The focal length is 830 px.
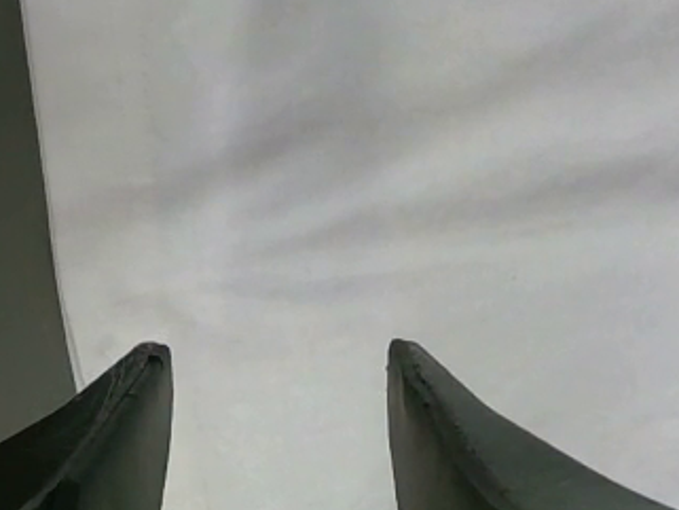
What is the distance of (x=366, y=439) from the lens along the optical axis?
0.242m

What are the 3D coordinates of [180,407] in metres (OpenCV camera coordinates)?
(-0.043, 0.041, 0.222)

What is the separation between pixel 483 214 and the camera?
0.225 metres

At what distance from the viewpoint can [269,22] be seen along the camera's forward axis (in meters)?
0.191

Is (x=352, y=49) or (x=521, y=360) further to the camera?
(x=521, y=360)

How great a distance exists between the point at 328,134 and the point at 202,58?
1.44 inches

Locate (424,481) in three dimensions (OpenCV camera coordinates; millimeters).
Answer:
(11, 31, 113)

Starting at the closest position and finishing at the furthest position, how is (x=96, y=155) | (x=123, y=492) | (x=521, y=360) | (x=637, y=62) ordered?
(x=123, y=492) < (x=96, y=155) < (x=637, y=62) < (x=521, y=360)

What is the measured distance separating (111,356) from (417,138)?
97 mm

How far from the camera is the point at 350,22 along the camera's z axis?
19.6cm

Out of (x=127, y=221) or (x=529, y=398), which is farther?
(x=529, y=398)

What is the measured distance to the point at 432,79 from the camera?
0.680 ft

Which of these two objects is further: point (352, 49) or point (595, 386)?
point (595, 386)

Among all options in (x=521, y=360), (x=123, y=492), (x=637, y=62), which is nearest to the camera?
(x=123, y=492)

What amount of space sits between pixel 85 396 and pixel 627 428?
0.203m

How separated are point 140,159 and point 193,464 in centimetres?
8.9

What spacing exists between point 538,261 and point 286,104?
8.5 cm

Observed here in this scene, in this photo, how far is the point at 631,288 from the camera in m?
0.247

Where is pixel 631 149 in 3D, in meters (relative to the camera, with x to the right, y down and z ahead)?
(0.078, -0.029, 0.230)

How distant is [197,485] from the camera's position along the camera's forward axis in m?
0.233

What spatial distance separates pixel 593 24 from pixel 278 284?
4.08 inches

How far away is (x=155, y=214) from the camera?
20.1cm

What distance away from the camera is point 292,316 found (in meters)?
0.221
